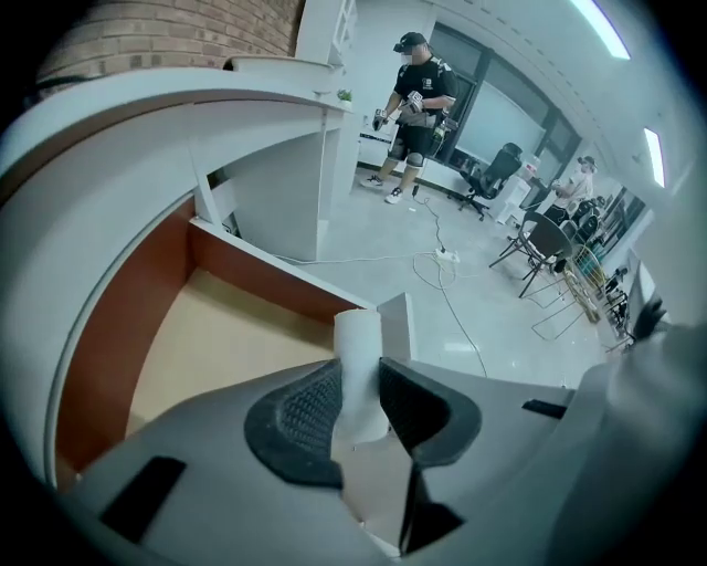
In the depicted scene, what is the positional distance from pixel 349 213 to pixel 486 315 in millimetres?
1289

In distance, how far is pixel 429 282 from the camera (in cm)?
103.3

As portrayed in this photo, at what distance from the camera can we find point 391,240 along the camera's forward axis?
1.225 meters

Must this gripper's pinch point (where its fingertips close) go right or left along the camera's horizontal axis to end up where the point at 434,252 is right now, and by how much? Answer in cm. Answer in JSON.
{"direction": "right", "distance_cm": 62.2}

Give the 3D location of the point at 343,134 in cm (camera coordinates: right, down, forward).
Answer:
(-9.2, -112.8, 105.2)

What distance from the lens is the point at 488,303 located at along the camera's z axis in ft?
3.394

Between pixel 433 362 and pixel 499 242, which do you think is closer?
pixel 433 362

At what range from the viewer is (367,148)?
2076 mm

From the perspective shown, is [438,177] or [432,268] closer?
[432,268]

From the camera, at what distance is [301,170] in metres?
0.552

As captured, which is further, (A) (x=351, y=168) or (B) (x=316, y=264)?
(A) (x=351, y=168)

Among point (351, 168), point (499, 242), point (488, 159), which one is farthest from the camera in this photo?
point (488, 159)

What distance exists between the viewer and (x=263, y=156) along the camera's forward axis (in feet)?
1.651

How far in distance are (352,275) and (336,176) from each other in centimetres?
96.2

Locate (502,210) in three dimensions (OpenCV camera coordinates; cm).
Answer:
(251.9, -118.9, 219.6)

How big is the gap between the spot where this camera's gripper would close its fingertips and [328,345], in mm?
198

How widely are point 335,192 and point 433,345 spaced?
143.0 cm

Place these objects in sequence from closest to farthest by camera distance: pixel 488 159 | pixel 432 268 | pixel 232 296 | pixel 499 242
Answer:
1. pixel 232 296
2. pixel 432 268
3. pixel 499 242
4. pixel 488 159

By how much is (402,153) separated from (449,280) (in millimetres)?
1418

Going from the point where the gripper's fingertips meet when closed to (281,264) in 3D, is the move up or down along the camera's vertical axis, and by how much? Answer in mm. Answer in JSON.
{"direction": "up", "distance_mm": 72}

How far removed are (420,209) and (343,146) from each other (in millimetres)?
1057

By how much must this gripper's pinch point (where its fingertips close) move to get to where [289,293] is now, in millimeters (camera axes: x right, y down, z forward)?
(-102, -34, 122)

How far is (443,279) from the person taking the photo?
1084 millimetres

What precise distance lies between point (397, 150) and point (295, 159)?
4.882 feet

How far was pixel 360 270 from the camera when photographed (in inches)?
38.42

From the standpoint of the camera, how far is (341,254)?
40.16 inches

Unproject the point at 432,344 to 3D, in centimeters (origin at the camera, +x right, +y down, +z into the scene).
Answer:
(39.3, 32.8, 77.4)
